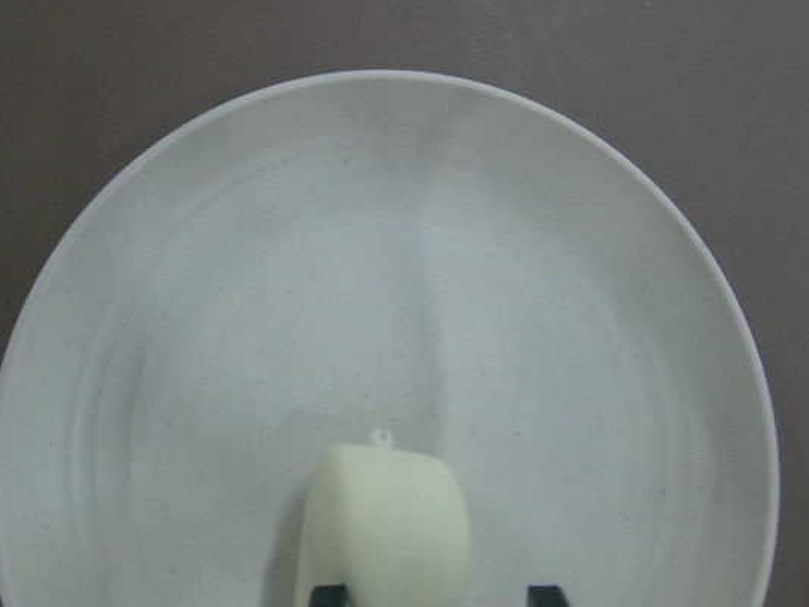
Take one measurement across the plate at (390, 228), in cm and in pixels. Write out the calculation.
Actual size ~ 19.6 cm
Edges: (11, 338), (752, 338)
Size in pixels = 752 - 11 = 741 px
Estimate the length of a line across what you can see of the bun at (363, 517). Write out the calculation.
Actual size ~ 4.3 cm
Edges: (304, 517), (468, 517)
Size in pixels = 468 - 304 = 164 px
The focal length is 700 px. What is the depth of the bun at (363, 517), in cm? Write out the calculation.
Depth = focal length * actual size / size in pixels = 700 * 4.3 / 164 = 18.4 cm
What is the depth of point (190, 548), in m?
0.185
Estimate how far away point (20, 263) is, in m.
0.201
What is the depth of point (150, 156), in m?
0.183
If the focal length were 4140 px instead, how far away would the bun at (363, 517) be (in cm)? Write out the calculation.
Depth = focal length * actual size / size in pixels = 4140 * 4.3 / 164 = 108.5 cm
